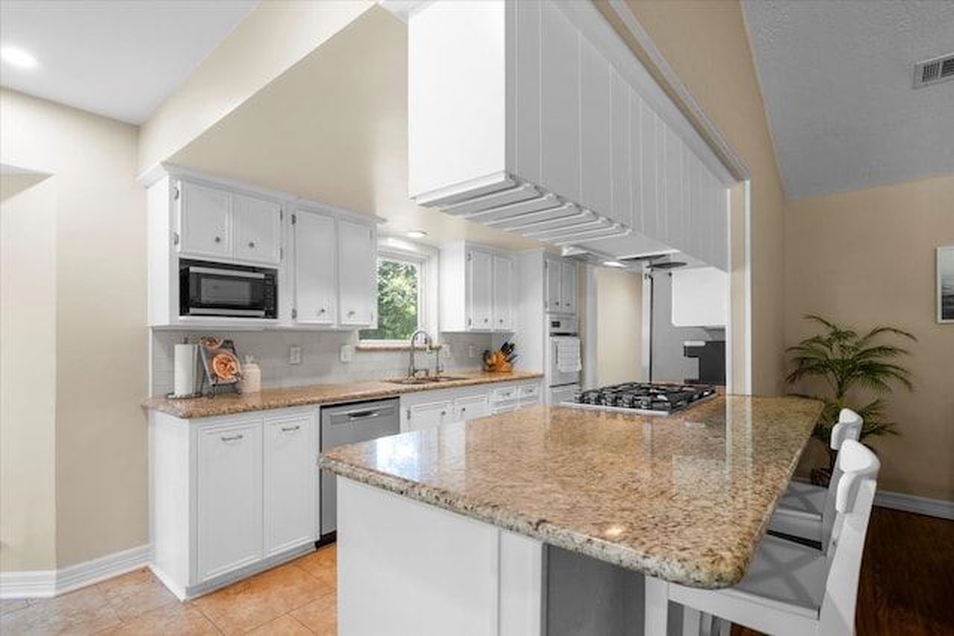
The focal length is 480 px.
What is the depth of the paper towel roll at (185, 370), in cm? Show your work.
Edges: (186, 342), (185, 397)
True span: about 31.5 cm
Apparent span = sqrt((186 - 185)^2 + (397 - 342)^2) = 55 px
Depth = focal length * true span / apparent span = 480 * 31.5 / 55 = 274.9 cm
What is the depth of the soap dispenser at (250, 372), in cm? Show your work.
Edges: (250, 355), (250, 393)
True span: about 24.3 cm
Apparent span = 393 - 355 = 38 px
Depth = focal length * true span / apparent span = 480 * 24.3 / 38 = 306.9 cm
